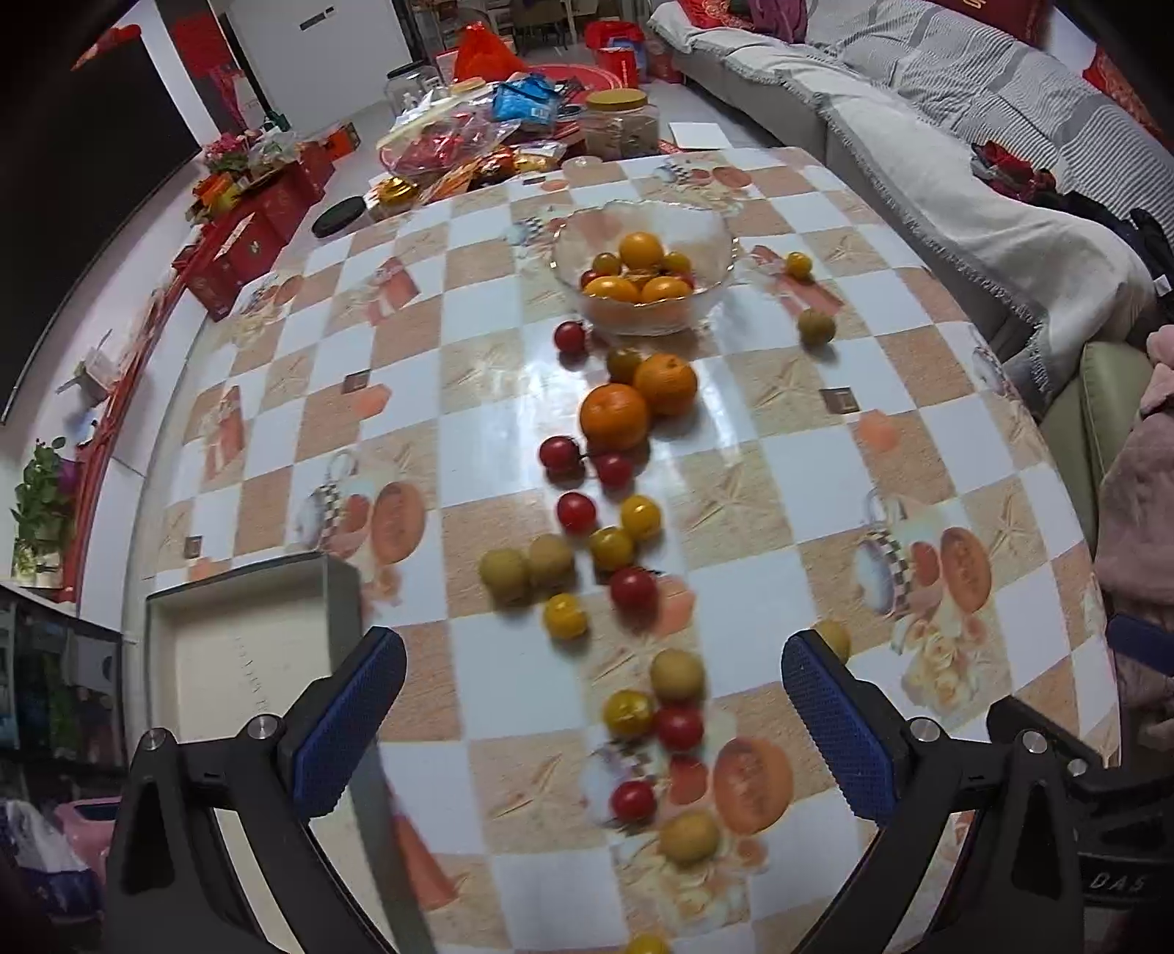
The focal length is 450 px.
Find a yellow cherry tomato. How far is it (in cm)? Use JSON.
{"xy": [637, 511], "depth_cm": 22.3}
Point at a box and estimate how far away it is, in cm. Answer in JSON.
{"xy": [238, 641], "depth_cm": 23.1}
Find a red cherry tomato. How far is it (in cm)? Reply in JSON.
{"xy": [633, 800], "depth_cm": 17.1}
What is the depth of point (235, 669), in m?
0.222
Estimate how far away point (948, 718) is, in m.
0.170
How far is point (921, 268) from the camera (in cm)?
28.3
